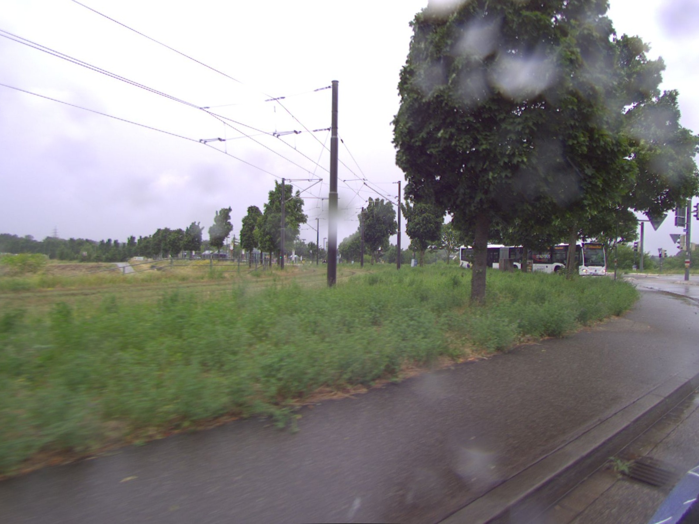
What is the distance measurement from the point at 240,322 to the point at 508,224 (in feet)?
22.0

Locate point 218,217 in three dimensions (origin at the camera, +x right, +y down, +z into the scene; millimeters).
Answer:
(-21910, -7190, 72459)

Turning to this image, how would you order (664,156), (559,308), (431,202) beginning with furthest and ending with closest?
(664,156) → (431,202) → (559,308)

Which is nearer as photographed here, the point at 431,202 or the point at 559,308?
the point at 559,308

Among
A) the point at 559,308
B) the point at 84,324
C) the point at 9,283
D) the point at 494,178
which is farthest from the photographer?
the point at 9,283

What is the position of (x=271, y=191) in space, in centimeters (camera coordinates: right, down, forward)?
(-751, -650, 4161)

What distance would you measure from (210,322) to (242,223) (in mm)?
54489

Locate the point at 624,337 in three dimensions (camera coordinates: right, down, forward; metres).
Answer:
(4.43, 1.17, 6.95)

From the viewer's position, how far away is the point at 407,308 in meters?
6.93

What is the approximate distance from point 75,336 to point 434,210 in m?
6.69

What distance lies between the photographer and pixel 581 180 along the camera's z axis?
316 inches

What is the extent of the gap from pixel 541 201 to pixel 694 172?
10480 millimetres

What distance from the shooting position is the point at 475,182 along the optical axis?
851 cm

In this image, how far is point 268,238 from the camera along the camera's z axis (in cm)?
4101

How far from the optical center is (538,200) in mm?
7976

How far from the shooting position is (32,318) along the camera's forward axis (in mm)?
6796

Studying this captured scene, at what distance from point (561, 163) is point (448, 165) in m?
2.02

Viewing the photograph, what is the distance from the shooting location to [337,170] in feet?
49.5

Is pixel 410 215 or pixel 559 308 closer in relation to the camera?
pixel 559 308

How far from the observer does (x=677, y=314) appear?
9880 millimetres

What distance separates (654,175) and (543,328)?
40.2 feet

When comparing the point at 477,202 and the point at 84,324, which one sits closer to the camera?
the point at 84,324

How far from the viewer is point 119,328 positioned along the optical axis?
18.1 ft
